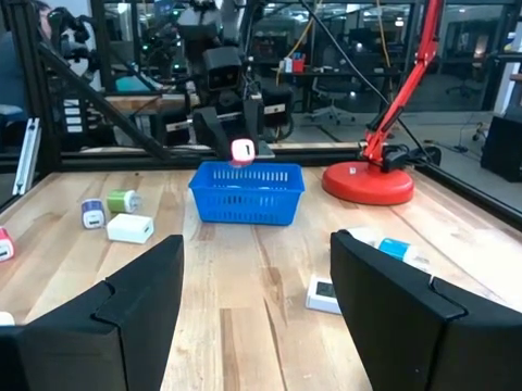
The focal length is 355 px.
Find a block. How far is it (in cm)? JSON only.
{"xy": [241, 150], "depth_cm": 43.5}
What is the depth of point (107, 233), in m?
0.469
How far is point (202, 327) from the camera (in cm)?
31.3
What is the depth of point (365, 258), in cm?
8.6
